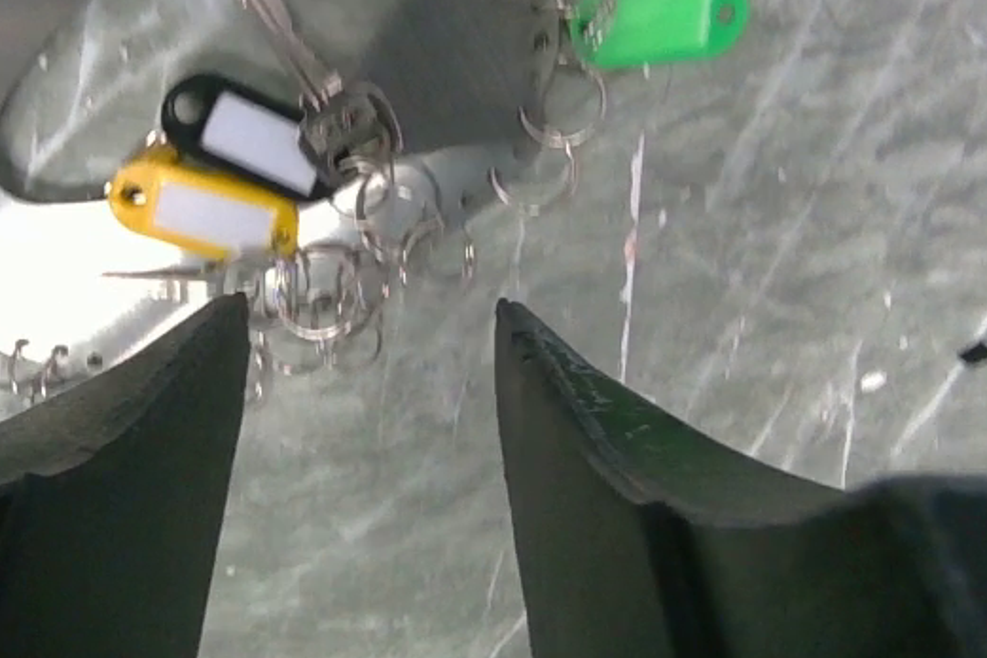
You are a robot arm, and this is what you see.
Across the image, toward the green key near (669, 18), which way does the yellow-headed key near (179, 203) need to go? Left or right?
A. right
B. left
A

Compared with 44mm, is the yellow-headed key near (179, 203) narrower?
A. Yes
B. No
A

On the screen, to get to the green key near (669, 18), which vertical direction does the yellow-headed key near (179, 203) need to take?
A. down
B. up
B

